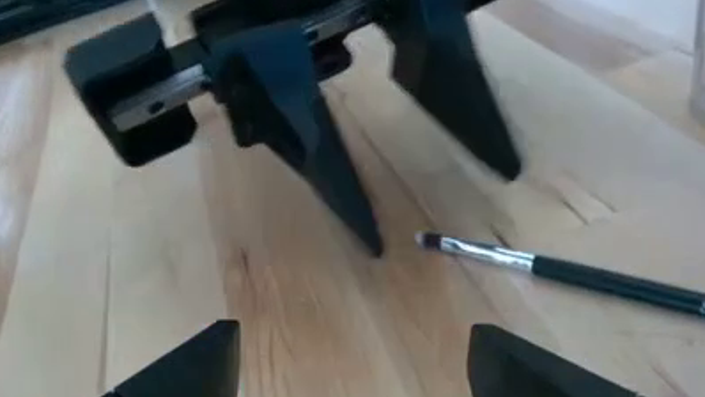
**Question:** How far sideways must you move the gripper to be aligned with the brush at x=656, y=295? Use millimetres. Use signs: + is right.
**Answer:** 86

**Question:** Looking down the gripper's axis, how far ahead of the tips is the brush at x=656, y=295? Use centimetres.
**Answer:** 4.6

